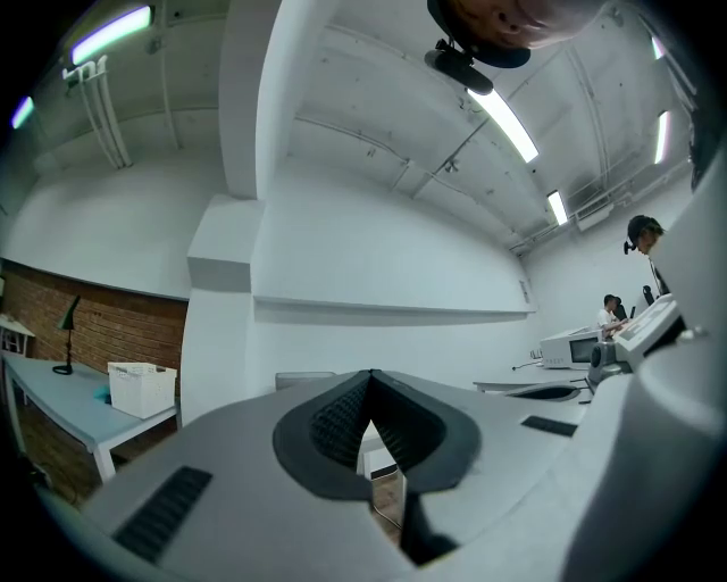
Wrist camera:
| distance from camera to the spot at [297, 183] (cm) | 141 |
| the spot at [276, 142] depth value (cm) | 100 |
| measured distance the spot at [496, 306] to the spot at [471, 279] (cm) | 69 |
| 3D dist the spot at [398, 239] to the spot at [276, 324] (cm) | 136 |
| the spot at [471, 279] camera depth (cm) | 213 |
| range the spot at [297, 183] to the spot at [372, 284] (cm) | 119 |
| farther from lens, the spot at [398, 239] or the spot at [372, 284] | spot at [398, 239] |
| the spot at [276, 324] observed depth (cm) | 110 |
